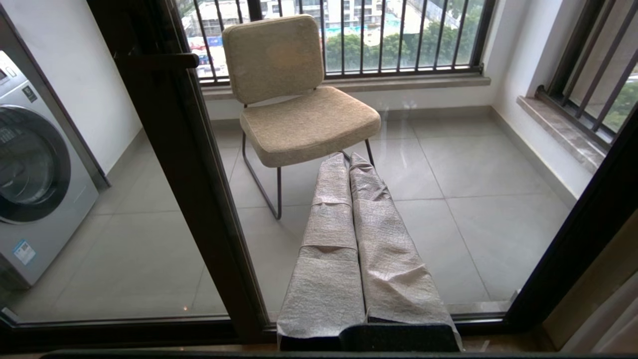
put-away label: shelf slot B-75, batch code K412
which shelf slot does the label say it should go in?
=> the label says it goes in shelf slot B-75.
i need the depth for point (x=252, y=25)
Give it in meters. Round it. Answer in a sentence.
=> The range from the camera to point (x=252, y=25) is 1.6 meters.
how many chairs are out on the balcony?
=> just one
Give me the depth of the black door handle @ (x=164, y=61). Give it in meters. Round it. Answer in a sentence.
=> The black door handle @ (x=164, y=61) appears at a camera distance of 0.5 meters.
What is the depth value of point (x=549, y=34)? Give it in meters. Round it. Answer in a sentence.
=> Point (x=549, y=34) has a depth from the camera of 1.7 meters.
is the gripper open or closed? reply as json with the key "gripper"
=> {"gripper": "closed"}
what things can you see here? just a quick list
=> chair, washing machine, glass door, window railings, tiled floor, gripper
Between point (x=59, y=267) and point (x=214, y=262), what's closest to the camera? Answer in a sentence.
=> Of point (x=59, y=267) and point (x=214, y=262), the one in front from the camera's view is point (x=214, y=262).
